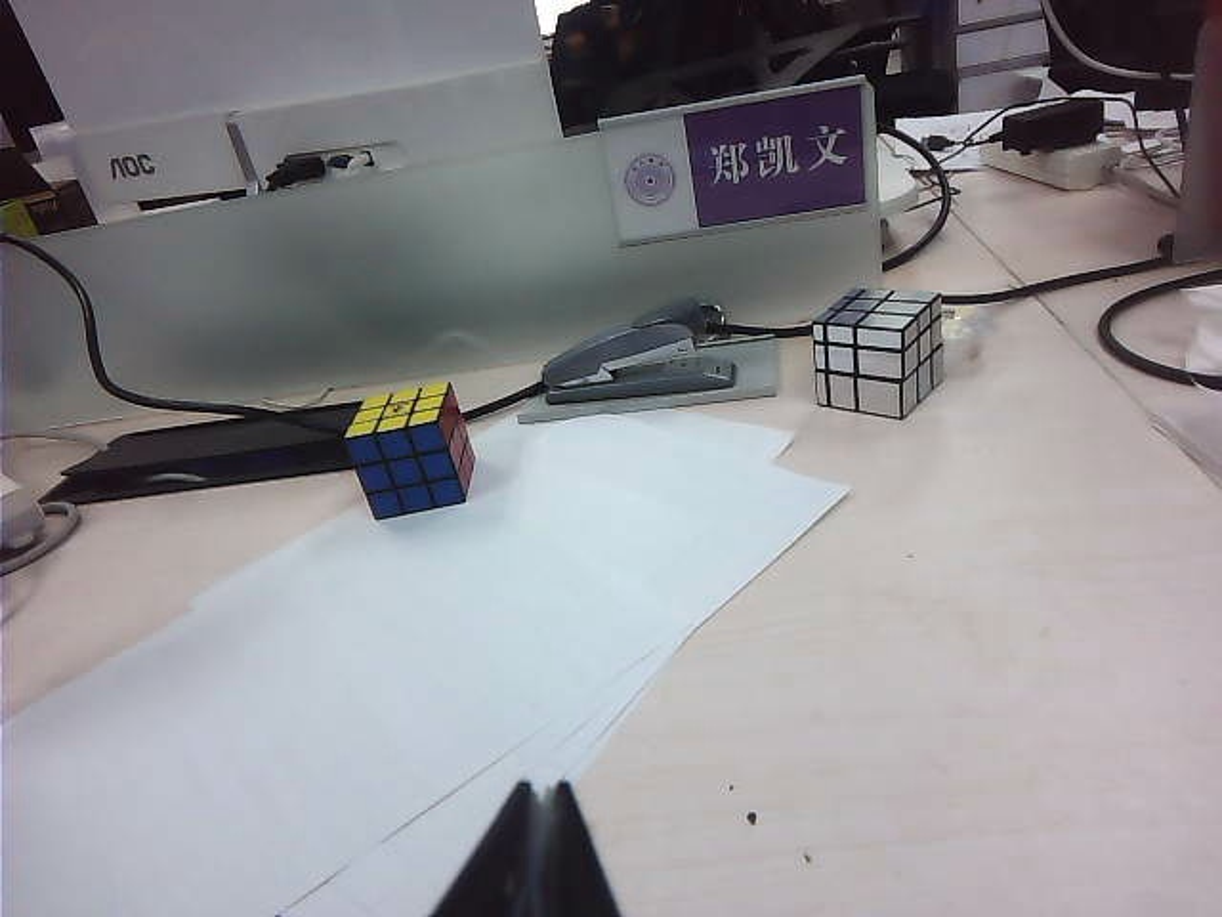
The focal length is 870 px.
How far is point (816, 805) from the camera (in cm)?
29.9
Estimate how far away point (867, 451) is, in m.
0.486
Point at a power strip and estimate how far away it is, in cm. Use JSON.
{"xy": [1083, 167], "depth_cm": 80.7}
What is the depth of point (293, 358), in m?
0.726
